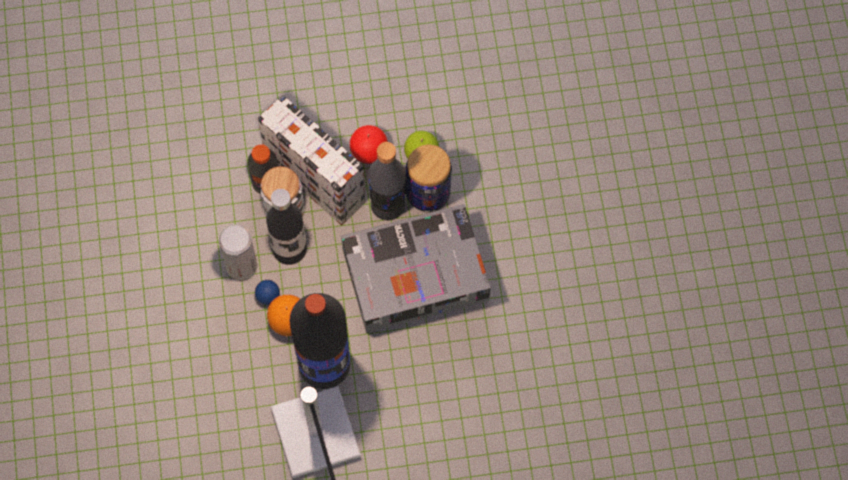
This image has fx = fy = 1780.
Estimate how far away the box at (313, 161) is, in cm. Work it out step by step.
Real size ≈ 23.6 cm
Edges: (262, 115), (362, 205)
Apparent size = √((362 - 262)² + (205 - 115)²) = 135 px
Distance from the camera = focal length · real size / apparent size = 1780 · 23.6 / 135 = 311.2 cm
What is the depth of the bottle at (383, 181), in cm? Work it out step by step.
Real size ≈ 5.7 cm
Edges: (369, 181), (404, 181)
Apparent size = 404 - 369 = 35 px
Distance from the camera = focal length · real size / apparent size = 1780 · 5.7 / 35 = 289.9 cm
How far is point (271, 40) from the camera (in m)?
3.167
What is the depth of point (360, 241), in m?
2.963
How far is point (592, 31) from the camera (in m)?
3.179
